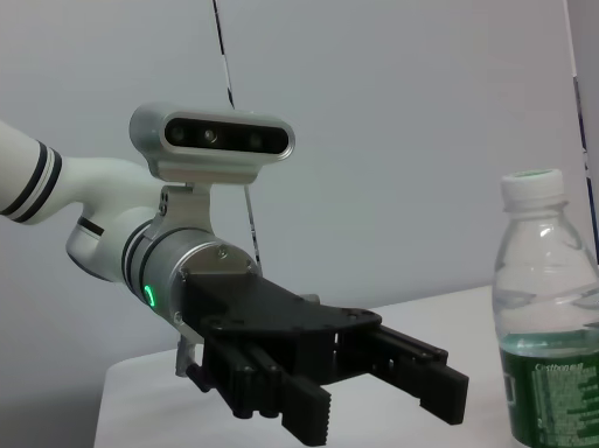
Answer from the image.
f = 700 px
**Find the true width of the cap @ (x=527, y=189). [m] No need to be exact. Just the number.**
0.02

